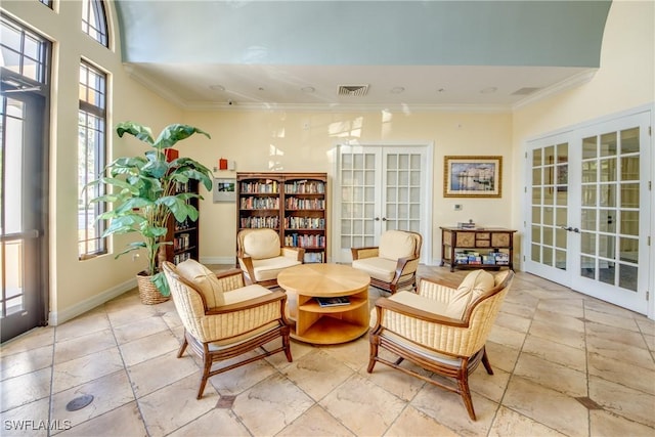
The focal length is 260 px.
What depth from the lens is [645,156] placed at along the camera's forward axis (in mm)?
3080

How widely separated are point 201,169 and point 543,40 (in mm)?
4858

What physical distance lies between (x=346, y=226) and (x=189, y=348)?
140 inches

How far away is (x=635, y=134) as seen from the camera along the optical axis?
3189mm

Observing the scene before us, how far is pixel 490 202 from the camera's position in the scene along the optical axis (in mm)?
5191

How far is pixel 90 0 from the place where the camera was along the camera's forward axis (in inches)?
126

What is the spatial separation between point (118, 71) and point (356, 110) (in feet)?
12.3

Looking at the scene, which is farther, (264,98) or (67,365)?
(264,98)

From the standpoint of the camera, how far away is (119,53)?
11.4 ft

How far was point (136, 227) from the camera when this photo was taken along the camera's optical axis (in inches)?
148

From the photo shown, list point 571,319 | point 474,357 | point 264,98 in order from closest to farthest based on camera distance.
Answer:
point 474,357, point 571,319, point 264,98

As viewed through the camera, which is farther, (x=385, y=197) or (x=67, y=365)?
(x=385, y=197)

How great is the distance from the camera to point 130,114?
3.69 m

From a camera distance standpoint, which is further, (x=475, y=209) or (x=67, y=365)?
(x=475, y=209)

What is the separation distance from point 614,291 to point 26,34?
7.17 meters

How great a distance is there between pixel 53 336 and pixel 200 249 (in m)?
2.76

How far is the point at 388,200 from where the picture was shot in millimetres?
5301

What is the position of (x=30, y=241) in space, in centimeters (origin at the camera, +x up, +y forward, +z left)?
(-22, 259, 294)

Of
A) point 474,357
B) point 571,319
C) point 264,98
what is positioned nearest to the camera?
point 474,357

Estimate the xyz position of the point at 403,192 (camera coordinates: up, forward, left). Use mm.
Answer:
(519, 5297, -1546)

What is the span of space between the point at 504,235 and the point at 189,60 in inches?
225

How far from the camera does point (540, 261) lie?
453 cm

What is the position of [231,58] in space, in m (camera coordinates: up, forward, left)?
(2.16, 3.53, 1.29)
